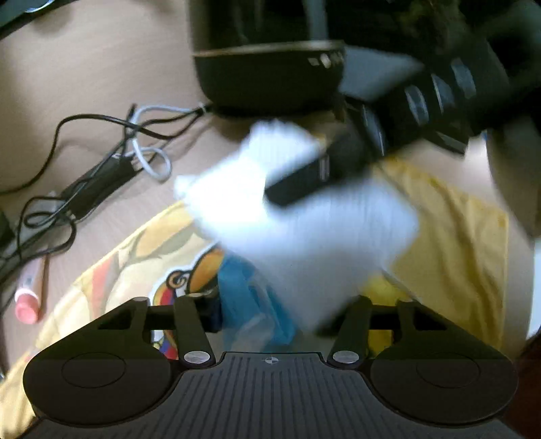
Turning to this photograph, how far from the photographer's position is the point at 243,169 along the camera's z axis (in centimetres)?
12.3

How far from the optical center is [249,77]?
24.4 centimetres

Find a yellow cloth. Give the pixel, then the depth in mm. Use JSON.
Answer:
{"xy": [453, 236], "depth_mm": 206}

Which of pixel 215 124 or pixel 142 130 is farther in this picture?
pixel 215 124

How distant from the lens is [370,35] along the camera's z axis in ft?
1.149

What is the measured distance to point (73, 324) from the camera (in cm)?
16.5

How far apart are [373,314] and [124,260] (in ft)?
0.723

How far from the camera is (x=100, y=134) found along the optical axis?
320mm

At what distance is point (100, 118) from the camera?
23.5cm

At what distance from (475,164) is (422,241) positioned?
233 millimetres

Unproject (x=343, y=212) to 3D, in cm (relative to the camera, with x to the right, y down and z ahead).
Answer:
(2.9, -0.4, 10.2)

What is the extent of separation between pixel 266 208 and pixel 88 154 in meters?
0.368

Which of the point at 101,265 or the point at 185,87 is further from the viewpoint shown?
the point at 185,87

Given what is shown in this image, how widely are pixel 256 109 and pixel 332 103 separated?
106 millimetres

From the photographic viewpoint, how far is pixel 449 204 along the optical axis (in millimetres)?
239

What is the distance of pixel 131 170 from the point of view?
0.325 metres

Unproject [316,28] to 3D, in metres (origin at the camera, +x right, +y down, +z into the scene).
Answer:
(0.051, -0.219, 0.222)

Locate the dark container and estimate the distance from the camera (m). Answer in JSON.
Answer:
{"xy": [271, 68], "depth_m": 0.234}

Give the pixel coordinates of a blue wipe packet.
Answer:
(250,304)

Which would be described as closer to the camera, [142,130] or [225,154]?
[142,130]
